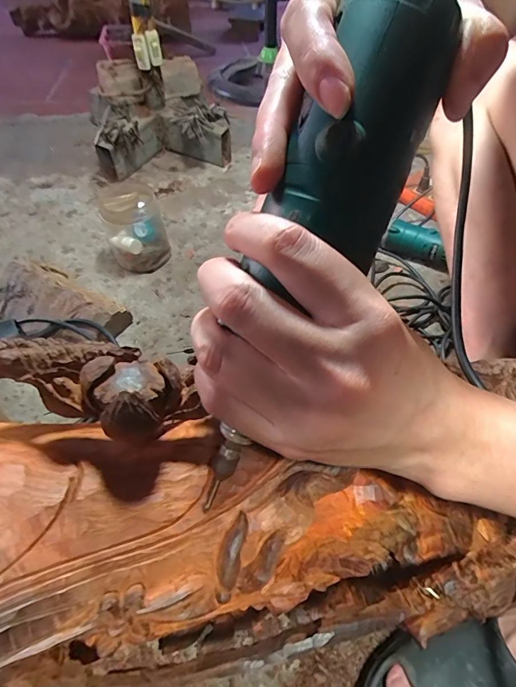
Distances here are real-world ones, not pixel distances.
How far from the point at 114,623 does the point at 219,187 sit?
0.901 m

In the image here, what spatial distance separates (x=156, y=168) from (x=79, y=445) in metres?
0.926

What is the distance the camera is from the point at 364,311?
0.435 feet

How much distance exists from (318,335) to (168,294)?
589 mm

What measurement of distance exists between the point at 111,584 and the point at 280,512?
7.8 centimetres

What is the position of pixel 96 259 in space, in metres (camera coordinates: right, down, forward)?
(-0.295, -0.155, 0.758)

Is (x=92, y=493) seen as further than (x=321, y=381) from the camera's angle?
Yes

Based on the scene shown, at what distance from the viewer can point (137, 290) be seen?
2.298 feet

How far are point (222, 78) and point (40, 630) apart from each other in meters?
1.739

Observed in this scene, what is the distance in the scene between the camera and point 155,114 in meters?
0.951

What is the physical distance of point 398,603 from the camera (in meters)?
0.223

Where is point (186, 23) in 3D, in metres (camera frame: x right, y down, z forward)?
(-0.346, -1.570, 1.977)

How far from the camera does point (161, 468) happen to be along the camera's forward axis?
0.203 meters

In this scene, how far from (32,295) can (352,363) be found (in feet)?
2.073

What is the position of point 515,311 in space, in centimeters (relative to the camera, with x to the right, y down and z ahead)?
(29.3, -3.6, 43.3)

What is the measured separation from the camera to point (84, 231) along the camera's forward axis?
0.820 meters

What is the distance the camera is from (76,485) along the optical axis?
183 millimetres

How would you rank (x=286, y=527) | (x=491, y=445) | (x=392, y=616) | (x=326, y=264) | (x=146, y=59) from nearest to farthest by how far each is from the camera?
(x=326, y=264)
(x=491, y=445)
(x=286, y=527)
(x=392, y=616)
(x=146, y=59)

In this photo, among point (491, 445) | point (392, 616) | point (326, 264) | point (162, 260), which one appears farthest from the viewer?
point (162, 260)

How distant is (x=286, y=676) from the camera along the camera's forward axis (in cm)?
34.5

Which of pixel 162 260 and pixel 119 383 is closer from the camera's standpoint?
pixel 119 383

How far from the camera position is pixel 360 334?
13.2 centimetres

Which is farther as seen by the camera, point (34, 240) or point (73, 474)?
point (34, 240)
